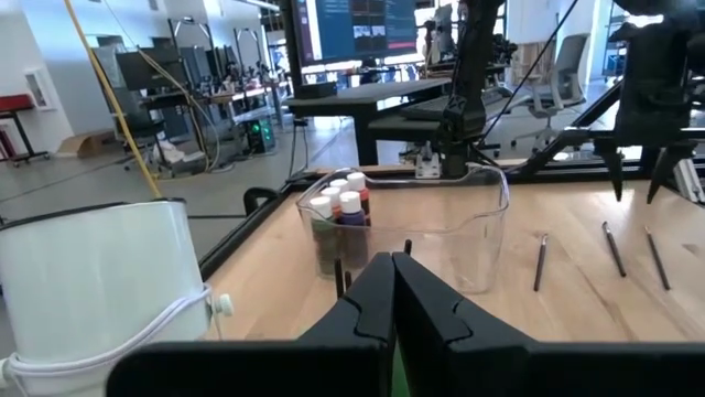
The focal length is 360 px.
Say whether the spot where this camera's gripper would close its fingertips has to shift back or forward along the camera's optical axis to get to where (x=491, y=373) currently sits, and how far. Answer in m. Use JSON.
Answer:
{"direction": "back", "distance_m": 0.066}

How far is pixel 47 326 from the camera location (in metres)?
0.19

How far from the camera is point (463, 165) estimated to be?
72.4cm

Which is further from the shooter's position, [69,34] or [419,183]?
[69,34]

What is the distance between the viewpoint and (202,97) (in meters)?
4.33

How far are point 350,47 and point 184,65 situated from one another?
3.65m

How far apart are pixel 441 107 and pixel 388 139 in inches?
7.61

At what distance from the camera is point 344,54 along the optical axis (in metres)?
1.30

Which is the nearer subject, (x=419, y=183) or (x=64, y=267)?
(x=64, y=267)

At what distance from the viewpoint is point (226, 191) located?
11.692 ft

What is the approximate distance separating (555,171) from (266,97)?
4.97 metres

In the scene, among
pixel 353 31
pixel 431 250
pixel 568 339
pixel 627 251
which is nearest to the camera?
pixel 568 339

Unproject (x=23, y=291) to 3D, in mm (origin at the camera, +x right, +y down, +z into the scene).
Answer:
(-177, 48, 189)

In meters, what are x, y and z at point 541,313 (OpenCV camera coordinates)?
(0.196, 0.117, 0.373)

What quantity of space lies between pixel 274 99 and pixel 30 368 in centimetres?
528.2

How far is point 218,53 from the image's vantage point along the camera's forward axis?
4.68 meters

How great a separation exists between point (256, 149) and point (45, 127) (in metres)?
3.10

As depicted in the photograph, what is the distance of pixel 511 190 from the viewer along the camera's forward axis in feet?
2.29

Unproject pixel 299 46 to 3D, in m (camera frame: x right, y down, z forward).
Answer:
(-0.186, -0.512, 1.172)

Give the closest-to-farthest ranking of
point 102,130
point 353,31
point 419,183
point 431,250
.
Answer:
point 431,250 → point 419,183 → point 353,31 → point 102,130

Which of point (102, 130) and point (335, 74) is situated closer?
point (335, 74)

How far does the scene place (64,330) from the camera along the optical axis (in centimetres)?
18.9

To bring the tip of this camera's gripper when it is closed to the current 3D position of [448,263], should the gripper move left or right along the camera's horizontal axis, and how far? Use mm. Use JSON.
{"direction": "right", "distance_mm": 98}

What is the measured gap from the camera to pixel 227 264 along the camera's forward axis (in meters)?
0.54

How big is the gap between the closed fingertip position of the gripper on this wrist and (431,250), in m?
0.31

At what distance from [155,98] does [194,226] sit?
216.1 cm

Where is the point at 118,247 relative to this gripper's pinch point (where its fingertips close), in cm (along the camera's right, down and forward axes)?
(-14.4, 0.6, 9.0)
